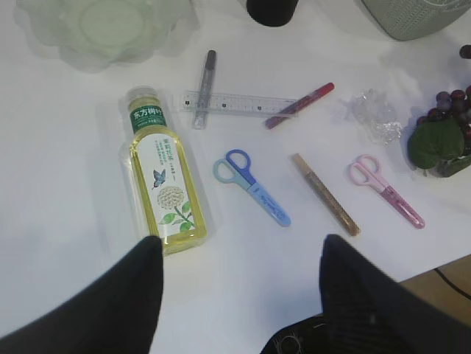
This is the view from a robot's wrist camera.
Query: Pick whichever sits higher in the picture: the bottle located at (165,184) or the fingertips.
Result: In the picture, the bottle located at (165,184) appears higher than the fingertips.
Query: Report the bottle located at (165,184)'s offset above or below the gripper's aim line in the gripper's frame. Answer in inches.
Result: Shift 3.4 in down.
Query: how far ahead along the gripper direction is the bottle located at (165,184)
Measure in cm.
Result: Approx. 25.4 cm.
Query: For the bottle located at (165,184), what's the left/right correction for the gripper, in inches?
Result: 3.1 in to the left, more or less.
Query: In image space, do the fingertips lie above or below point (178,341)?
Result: The fingertips appear above point (178,341) in the picture.
